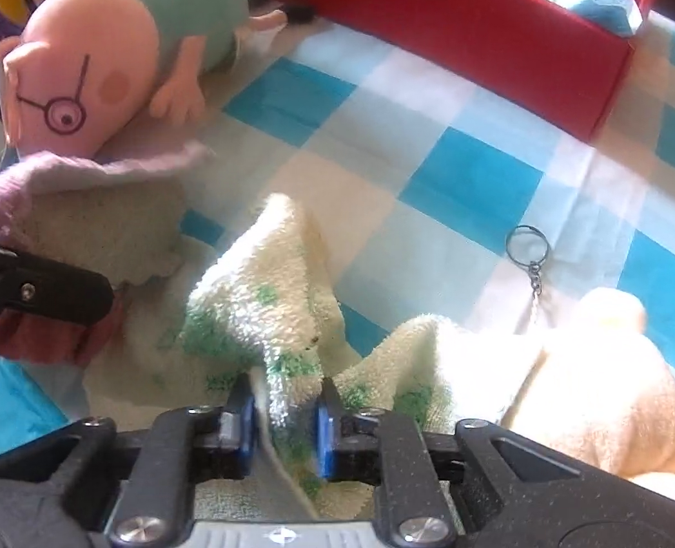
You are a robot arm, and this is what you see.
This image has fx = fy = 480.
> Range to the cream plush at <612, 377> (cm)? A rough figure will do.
12
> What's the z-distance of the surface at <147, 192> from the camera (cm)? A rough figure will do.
17
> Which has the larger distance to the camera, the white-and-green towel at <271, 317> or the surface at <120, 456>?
white-and-green towel at <271, 317>
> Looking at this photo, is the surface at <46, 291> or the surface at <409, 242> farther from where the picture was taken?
surface at <409, 242>
